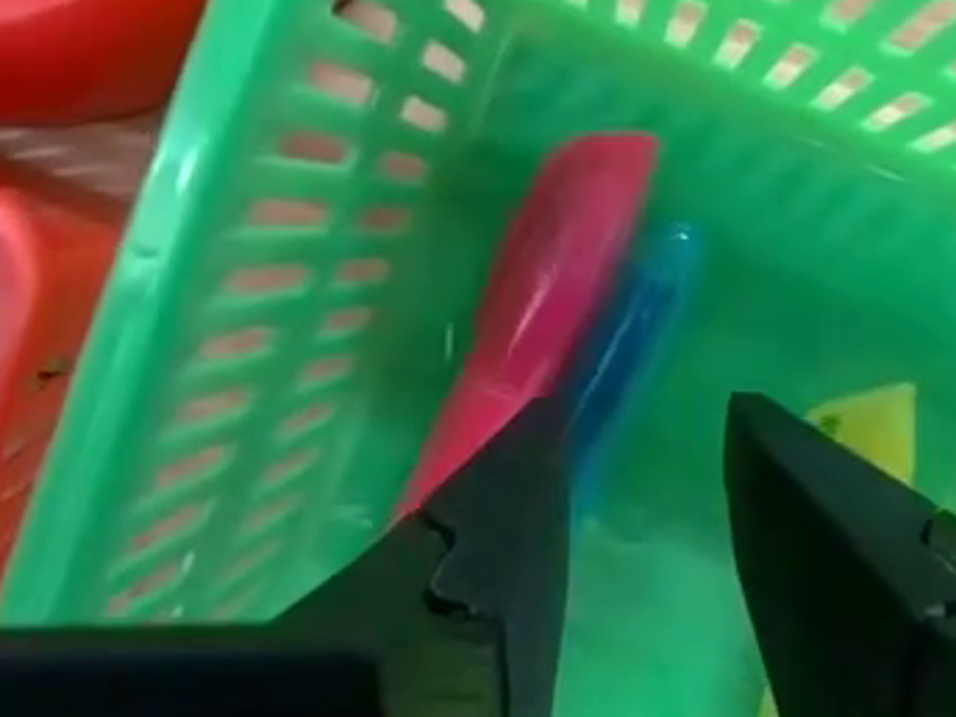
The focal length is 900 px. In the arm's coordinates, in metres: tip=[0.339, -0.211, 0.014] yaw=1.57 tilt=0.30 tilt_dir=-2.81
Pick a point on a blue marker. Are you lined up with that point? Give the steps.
Blue marker: at (635, 332)
Spot straight below the gripper: (660, 391)
Offset right in the picture ≈ -0.003 m
Offset up in the picture ≈ 0.009 m
Picture right, in the arm's axes = (cos(yaw), sin(yaw)) = (cos(1.57), sin(1.57)) = (0.001, 1.000)
Picture up, in the arm's axes = (-sin(yaw), cos(yaw)) = (-1.000, 0.001)
Move = offset right × picture right + offset up × picture up = -0.003 × (0.001, 1.000) + 0.009 × (-1.000, 0.001) = (-0.009, -0.003) m
Goal = tip + move = (0.339, -0.211) + (-0.009, -0.003) = (0.330, -0.214) m
Length of the move = √((-0.009)² + (-0.003)²) = 0.009 m
Lined up (within 0.02 m)? 0.009 < 0.02, so yes
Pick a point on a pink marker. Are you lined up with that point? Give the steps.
Pink marker: at (551, 290)
Spot straight below the gripper: (660, 391)
Offset right in the picture ≈ -0.014 m
Offset up in the picture ≈ 0.015 m
Picture right, in the arm's axes = (cos(yaw), sin(yaw)) = (cos(1.57), sin(1.57)) = (0.001, 1.000)
Picture up, in the arm's axes = (-sin(yaw), cos(yaw)) = (-1.000, 0.001)
Move = offset right × picture right + offset up × picture up = -0.014 × (0.001, 1.000) + 0.015 × (-1.000, 0.001) = (-0.015, -0.014) m
Goal = tip + move = (0.339, -0.211) + (-0.015, -0.014) = (0.324, -0.225) m
Length of the move = √((-0.015)² + (-0.014)²) = 0.021 m
Lined up (within 0.02 m)? 0.021 ≥ 0.02, so no
